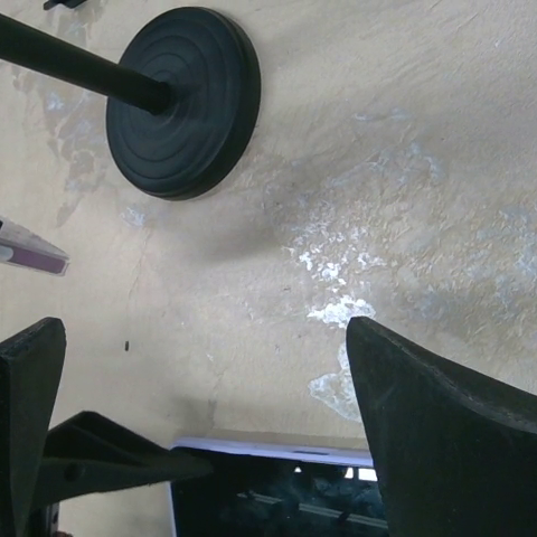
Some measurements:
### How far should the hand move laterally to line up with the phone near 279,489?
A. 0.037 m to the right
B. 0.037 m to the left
A

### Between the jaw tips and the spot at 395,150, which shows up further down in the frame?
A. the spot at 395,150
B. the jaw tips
B

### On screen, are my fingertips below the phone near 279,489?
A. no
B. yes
A

